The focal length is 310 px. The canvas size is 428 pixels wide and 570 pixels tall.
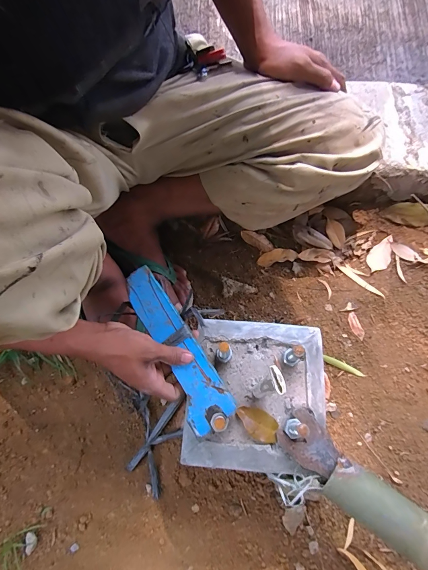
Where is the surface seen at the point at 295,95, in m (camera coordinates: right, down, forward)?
(0.109, -0.254, 0.410)

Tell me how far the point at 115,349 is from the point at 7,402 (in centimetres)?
30.2

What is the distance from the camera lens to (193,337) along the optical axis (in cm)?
43.8

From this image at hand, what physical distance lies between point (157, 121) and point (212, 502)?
1.826 feet

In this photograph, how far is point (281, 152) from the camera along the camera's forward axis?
1.382 ft

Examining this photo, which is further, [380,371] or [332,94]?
[380,371]

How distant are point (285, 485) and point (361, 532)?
0.174 meters

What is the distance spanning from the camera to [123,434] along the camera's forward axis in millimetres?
511

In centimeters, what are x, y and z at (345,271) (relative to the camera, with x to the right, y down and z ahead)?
(25.0, -2.6, 58.2)

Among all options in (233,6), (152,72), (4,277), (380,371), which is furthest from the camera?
(380,371)

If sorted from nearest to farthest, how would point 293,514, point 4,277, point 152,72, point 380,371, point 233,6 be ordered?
point 4,277
point 152,72
point 233,6
point 293,514
point 380,371

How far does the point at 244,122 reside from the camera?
0.410 m

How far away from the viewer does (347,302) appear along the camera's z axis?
55.4 cm

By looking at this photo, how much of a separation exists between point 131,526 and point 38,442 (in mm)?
201

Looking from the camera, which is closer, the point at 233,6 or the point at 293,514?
the point at 233,6

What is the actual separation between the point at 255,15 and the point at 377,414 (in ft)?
1.960

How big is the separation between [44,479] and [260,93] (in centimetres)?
65.9

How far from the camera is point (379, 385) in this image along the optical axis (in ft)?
1.643

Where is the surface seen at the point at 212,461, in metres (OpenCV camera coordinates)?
(-0.002, 0.240, 0.417)

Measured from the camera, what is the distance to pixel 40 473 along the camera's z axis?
489mm

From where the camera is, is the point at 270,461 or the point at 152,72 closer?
the point at 152,72

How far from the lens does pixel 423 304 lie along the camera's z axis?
1.735 feet

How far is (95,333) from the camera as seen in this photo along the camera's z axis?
0.378 meters
